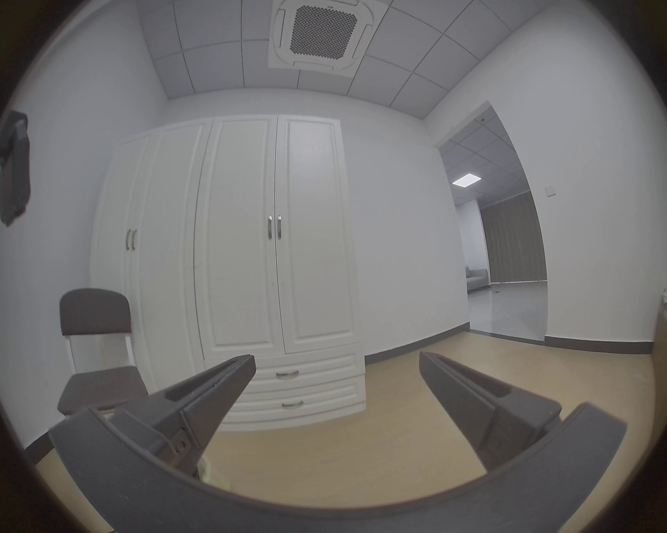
Question: Please report the distance between the lens and the spot at pixel (x=329, y=233).
Answer: ~895 millimetres.

Question: What's the depth of the spot at pixel (x=250, y=326) in this frame?
Answer: ~761 millimetres.

Question: Work out how far the spot at pixel (x=188, y=264) is from the camera's viewpoint.
Answer: ~702 millimetres.

Question: Say the depth of the spot at pixel (x=431, y=269).
Answer: ~1712 millimetres.

Question: How far apart, point to point, are the spot at pixel (x=329, y=233) and the spot at pixel (x=292, y=365)?
Answer: ~676 millimetres.

Question: How far from the camera would you say the spot at pixel (x=284, y=354) is?
Answer: ~788 millimetres.

Question: Distance of the spot at pixel (x=408, y=258) from camera < 3000 millimetres?
Answer: Yes.

Question: Can you tell how far the spot at pixel (x=292, y=365) is from the camera?
Answer: ~786 millimetres.

